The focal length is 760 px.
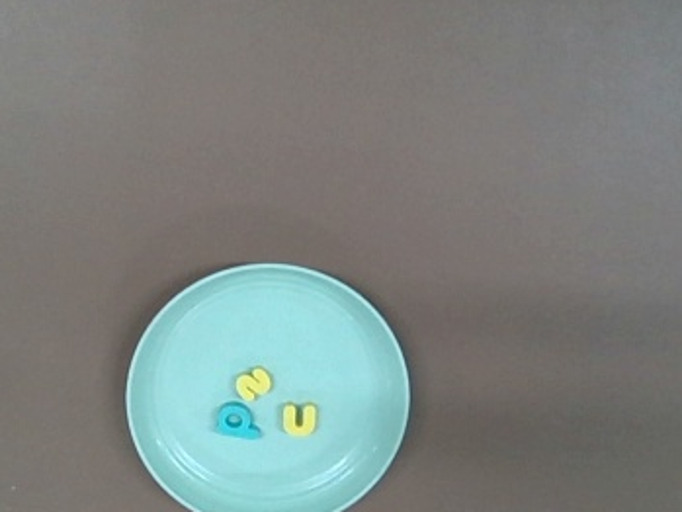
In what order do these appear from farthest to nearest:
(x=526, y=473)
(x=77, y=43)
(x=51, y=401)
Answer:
1. (x=526, y=473)
2. (x=51, y=401)
3. (x=77, y=43)

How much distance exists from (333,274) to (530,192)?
149mm

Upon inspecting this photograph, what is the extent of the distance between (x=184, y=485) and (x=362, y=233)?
0.22 meters

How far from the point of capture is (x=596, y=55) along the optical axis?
1.737 feet

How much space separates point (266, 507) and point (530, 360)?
8.79 inches

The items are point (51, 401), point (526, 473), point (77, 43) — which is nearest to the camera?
point (77, 43)

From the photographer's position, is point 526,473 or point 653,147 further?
point 526,473

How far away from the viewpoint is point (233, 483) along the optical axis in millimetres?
553

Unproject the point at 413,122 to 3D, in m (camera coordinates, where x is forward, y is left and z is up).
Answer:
(0.524, -0.048, 0.090)

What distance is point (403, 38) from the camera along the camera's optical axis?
1.685 feet

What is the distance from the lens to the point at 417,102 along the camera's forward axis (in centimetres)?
52.2

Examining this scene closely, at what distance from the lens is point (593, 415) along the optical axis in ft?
1.89

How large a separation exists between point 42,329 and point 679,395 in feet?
1.55

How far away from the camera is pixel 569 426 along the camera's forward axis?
0.58 meters

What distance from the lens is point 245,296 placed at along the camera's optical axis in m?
0.53

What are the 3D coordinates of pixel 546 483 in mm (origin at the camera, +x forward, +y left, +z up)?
(583, -156, -175)

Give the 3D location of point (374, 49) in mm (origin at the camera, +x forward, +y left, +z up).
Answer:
(513, -21, 136)

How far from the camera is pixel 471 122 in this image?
529 millimetres

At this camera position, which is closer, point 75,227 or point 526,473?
point 75,227

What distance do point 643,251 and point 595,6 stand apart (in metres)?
0.17

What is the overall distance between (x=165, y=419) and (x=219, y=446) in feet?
0.15

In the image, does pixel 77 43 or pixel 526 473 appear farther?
pixel 526 473

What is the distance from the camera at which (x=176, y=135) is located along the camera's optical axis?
509mm
